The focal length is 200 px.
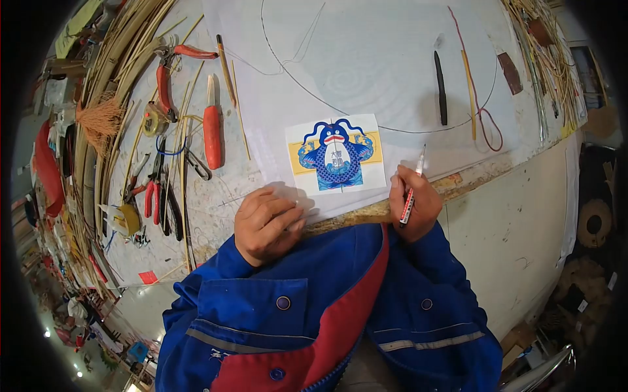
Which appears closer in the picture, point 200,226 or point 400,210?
point 400,210

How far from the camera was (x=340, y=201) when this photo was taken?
1.094ft

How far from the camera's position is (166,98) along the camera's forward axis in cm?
28.3

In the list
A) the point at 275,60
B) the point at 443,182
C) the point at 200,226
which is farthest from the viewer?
the point at 200,226

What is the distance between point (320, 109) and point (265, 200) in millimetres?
163

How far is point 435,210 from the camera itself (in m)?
0.268

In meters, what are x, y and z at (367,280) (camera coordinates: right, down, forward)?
(0.042, 0.078, 0.169)

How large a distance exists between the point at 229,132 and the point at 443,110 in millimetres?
374

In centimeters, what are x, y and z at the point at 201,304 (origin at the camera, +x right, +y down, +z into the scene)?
(-14.4, 13.3, 18.5)

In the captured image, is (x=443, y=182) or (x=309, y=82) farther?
(x=443, y=182)

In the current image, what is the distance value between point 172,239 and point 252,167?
0.935ft

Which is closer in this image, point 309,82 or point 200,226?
point 309,82

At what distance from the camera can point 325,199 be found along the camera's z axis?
333 mm

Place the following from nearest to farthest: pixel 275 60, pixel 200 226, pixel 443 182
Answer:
pixel 275 60 < pixel 443 182 < pixel 200 226

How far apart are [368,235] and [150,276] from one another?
2.099ft

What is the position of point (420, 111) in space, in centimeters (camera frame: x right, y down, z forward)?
(16.8, -14.1, 29.3)

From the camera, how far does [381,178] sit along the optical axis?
1.060ft

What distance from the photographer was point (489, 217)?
1127 millimetres

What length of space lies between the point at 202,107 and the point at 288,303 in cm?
34.4

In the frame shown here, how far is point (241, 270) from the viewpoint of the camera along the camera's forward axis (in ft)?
0.985

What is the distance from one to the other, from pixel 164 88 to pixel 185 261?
1.271 feet

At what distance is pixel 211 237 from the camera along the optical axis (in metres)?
0.366

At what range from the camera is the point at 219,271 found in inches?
11.44
